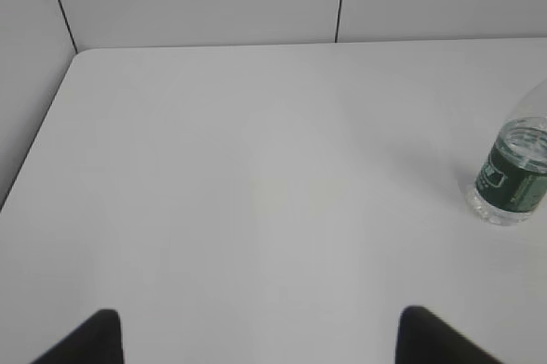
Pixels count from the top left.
left/right distance from the fingertips to the bottle
(1) left by 9.1 inches
(2) right by 9.1 inches
Answer: 2
distance from camera to the bottle?
(1) 63.7 inches
(2) 16.6 inches
(3) 32.6 inches
(4) 8.5 inches
Answer: 2
